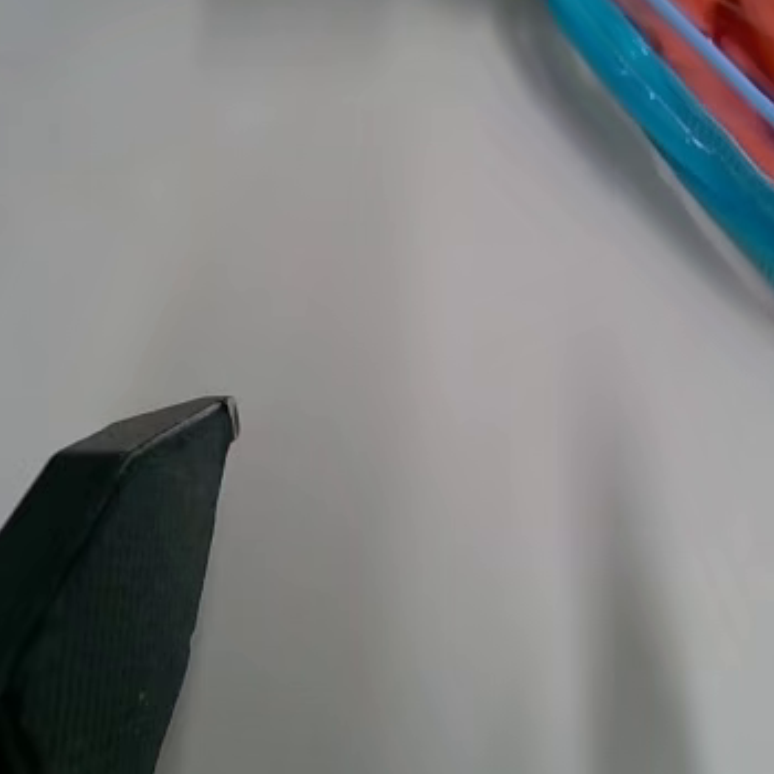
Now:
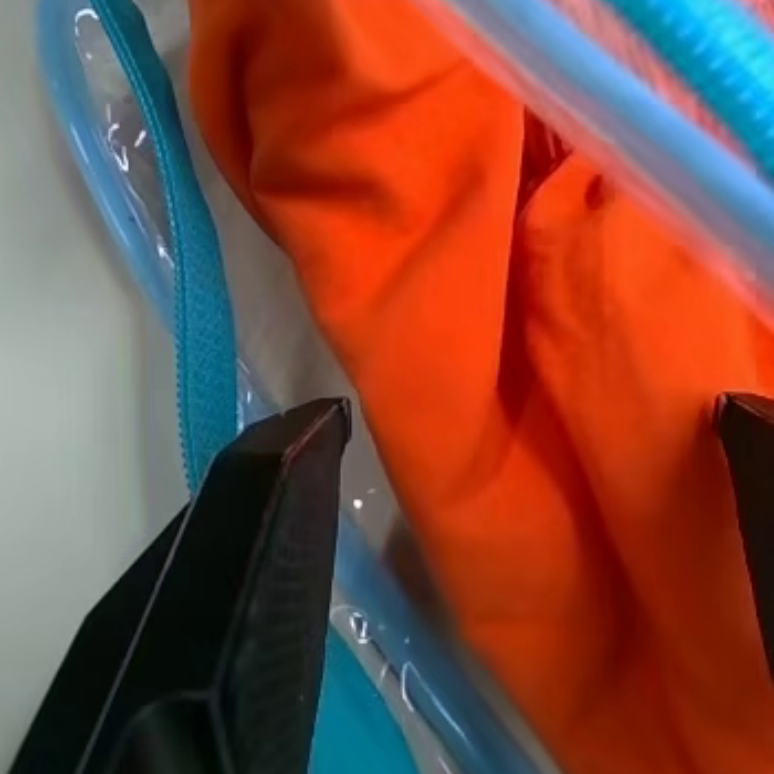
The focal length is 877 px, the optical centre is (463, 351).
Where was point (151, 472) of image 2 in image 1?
[603, 146]
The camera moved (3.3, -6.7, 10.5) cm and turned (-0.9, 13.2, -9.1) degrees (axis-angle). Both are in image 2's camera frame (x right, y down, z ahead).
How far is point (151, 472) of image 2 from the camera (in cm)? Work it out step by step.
Match in image 1: (603, 146)
Lens distortion: small
With the camera's turn undone = (603, 146) rotated by (0.9, -13.2, 9.1) degrees = (432, 143)
Disparity in y = 143 - 472 = -329 px
Pixels from centre = 143 - 351 = -208 px
Depth = (focal length * move down - pixels from centre * move ahead) / disparity = (877 * (-6.7) - (-208) * 10.5) / (-329) = (-5875.9 - (-2184)) / (-329) = -3691.9 / (-329) = 11.2 cm
